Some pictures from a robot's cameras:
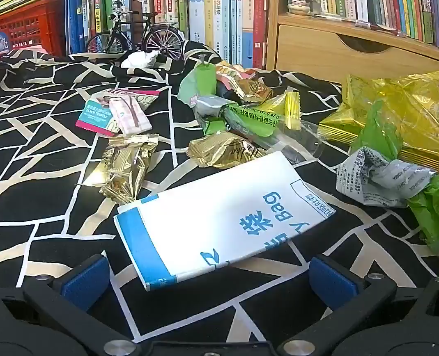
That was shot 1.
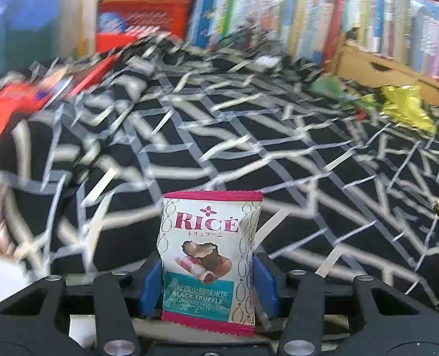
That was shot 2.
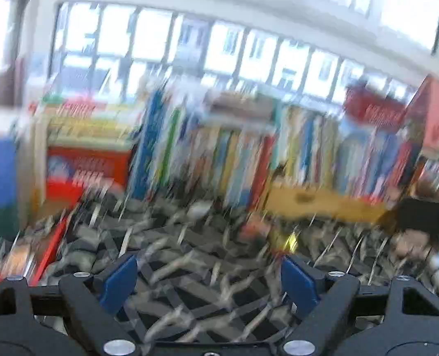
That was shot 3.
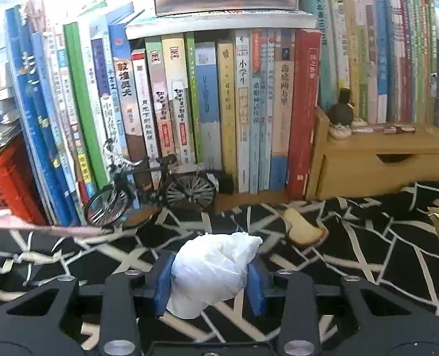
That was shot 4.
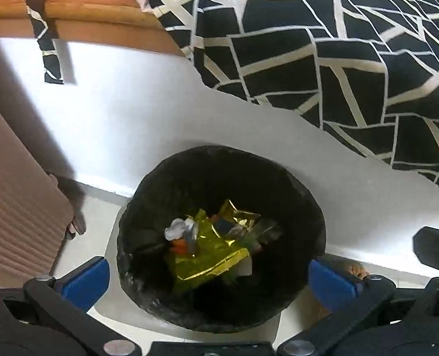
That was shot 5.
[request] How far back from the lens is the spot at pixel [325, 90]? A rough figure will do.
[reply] approximately 284 mm
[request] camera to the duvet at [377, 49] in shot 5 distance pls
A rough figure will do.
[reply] approximately 246 mm
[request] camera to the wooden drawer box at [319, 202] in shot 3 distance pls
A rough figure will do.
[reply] approximately 890 mm
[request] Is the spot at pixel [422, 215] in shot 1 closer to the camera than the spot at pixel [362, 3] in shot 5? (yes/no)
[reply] yes
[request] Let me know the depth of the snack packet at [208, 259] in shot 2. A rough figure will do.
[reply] approximately 132 mm
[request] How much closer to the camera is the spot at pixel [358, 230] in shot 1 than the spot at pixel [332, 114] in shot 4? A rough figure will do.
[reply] 194 mm
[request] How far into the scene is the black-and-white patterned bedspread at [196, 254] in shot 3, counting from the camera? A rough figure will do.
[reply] approximately 644 mm
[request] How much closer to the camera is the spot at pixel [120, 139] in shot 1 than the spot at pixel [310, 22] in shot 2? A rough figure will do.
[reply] 427 mm
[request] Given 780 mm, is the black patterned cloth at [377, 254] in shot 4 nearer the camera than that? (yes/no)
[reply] yes
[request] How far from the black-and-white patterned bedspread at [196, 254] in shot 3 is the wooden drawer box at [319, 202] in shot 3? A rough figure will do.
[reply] approximately 437 mm
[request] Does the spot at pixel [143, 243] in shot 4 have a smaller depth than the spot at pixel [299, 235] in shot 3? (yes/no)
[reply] yes
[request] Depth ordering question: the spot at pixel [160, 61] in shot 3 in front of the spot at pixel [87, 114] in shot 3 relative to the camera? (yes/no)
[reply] no
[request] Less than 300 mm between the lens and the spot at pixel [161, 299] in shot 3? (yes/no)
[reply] no
